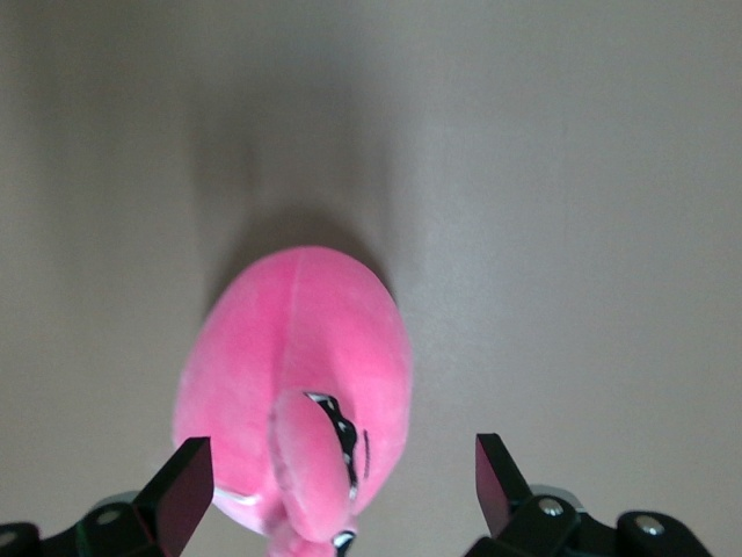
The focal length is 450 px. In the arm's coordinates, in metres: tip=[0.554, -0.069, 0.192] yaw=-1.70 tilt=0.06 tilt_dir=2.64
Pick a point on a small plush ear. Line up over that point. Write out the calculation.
Small plush ear: pixel (310, 469)
Spot straight below the gripper: (355, 368)
Error right in the image ~ -0.016 m
Error up in the image ~ -0.019 m
Image right, in the arm's axes = (cos(yaw), sin(yaw)) = (cos(-1.70), sin(-1.70)) = (-0.129, -0.992)
Image up, in the arm's axes = (-sin(yaw), cos(yaw)) = (0.992, -0.129)
Move = error right * image right + error up * image up = -0.016 * (-0.129, -0.992) + (-0.019) * (0.992, -0.129) = (-0.017, 0.018) m
New position = tip + move = (0.554, -0.069) + (-0.017, 0.018) = (0.537, -0.051) m
Distance to move = sqrt((-0.017)**2 + 0.018**2) = 0.025 m
Lined up to begin with (within 0.02 m)? 0.025 >= 0.02, so no
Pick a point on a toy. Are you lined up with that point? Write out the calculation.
Toy: pixel (297, 376)
Spot straight below the gripper: (355, 368)
Error right in the image ~ -0.027 m
Error up in the image ~ 0.001 m
Image right, in the arm's axes = (cos(yaw), sin(yaw)) = (cos(-1.70), sin(-1.70)) = (-0.129, -0.992)
Image up, in the arm's axes = (-sin(yaw), cos(yaw)) = (0.992, -0.129)
Move = error right * image right + error up * image up = -0.027 * (-0.129, -0.992) + 0.001 * (0.992, -0.129) = (0.004, 0.027) m
New position = tip + move = (0.554, -0.069) + (0.004, 0.027) = (0.558, -0.042) m
Distance to move = sqrt(0.004**2 + 0.027**2) = 0.027 m
Lined up (within 0.02 m)? 0.027 >= 0.02, so no
